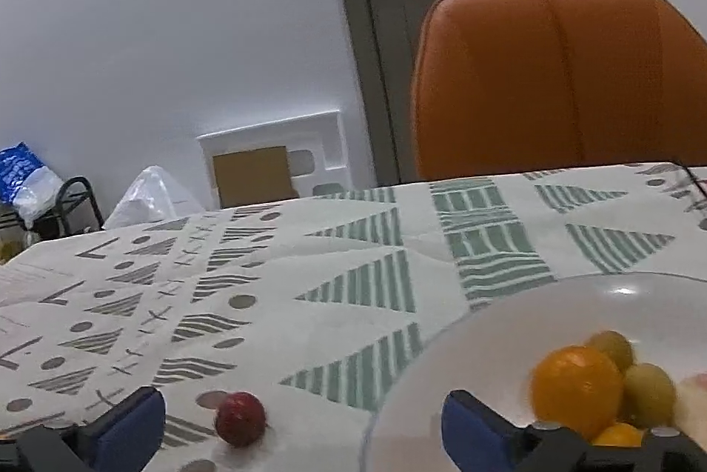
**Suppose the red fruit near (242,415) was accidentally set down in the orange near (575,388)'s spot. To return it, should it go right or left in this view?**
Left.

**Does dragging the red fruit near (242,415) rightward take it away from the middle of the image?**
No.

